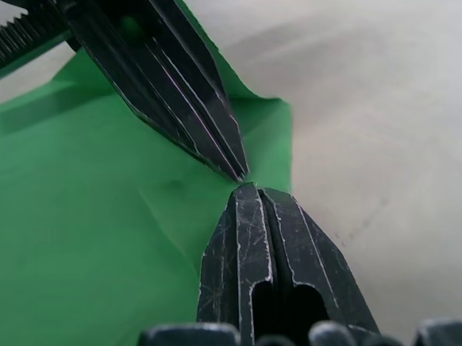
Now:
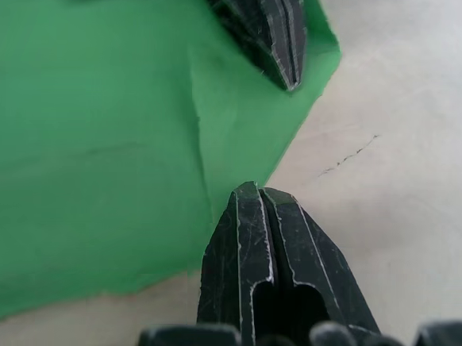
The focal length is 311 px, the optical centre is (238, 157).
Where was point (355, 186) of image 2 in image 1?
hidden
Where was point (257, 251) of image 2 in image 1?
on the gripper
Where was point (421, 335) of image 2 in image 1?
on the gripper
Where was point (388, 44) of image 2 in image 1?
[353, 120]
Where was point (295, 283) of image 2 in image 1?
on the gripper
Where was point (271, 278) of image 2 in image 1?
on the gripper
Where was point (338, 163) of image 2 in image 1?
hidden
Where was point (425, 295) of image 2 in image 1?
out of view
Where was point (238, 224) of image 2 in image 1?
on the gripper
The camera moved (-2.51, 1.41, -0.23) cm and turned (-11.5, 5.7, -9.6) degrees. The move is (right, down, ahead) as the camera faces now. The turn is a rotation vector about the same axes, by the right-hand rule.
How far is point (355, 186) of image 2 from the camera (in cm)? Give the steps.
Same point in image 1: hidden, so can't triangulate
Depth by eye ≈ 11.0 cm
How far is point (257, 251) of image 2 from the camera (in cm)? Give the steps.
Same point in image 1: it moves with the camera, so can't triangulate
Depth by eye ≈ 6.4 cm
